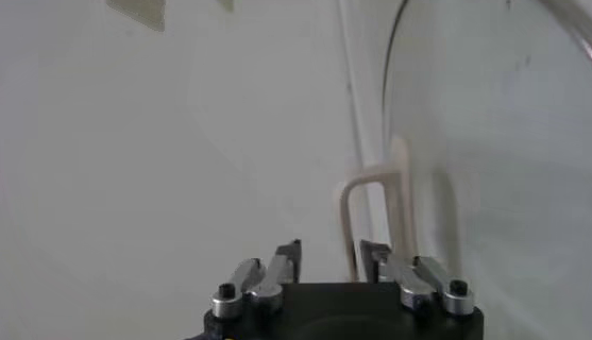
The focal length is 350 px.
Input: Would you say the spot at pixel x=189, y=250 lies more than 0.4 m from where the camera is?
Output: Yes.
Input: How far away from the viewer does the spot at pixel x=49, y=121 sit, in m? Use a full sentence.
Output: In this image, the depth of the spot at pixel x=49, y=121 is roughly 0.548 m.
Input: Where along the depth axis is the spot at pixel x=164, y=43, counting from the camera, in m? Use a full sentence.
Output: The distance from the camera to the spot at pixel x=164, y=43 is 0.532 m.
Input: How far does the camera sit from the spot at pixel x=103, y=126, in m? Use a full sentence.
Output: The spot at pixel x=103, y=126 appears at a camera distance of 0.550 m.
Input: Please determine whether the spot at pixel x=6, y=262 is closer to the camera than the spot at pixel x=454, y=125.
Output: No.
